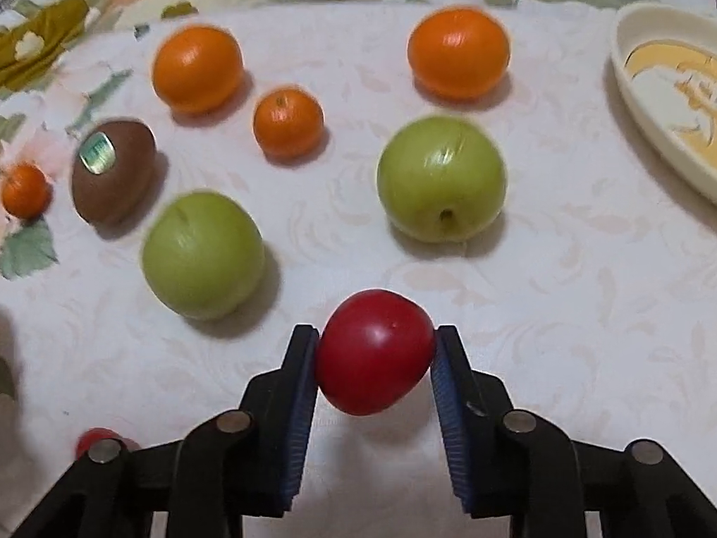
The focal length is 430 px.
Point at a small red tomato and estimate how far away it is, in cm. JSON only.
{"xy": [376, 343], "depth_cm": 10.3}
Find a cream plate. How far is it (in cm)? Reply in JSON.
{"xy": [713, 101], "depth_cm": 22.5}
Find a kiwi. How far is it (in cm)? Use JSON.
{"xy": [114, 161], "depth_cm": 19.2}
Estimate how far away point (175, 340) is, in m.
0.179
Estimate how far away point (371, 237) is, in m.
0.199
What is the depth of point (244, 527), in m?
0.136
